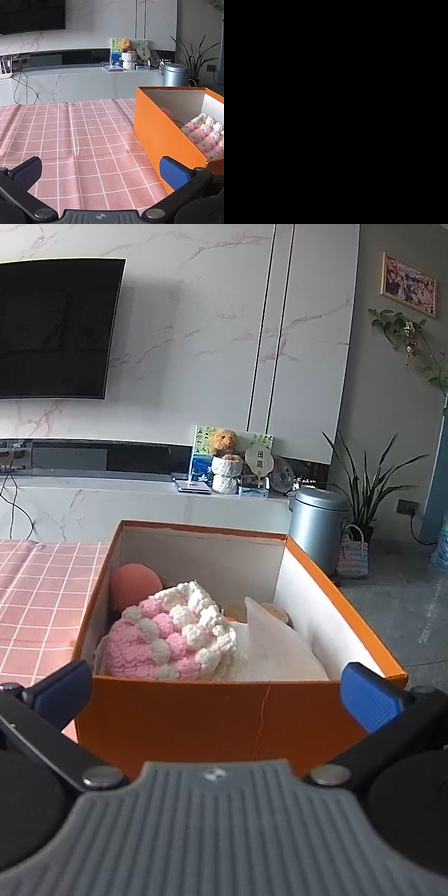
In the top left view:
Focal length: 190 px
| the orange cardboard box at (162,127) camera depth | 0.3 m |
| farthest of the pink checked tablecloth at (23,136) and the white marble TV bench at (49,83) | The white marble TV bench |
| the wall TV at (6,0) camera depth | 1.3 m |
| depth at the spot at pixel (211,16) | 1.9 m |
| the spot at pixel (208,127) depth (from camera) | 0.3 m |
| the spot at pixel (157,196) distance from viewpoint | 0.3 m |
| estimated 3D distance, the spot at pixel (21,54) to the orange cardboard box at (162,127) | 1.7 m |
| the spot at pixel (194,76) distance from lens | 1.9 m |
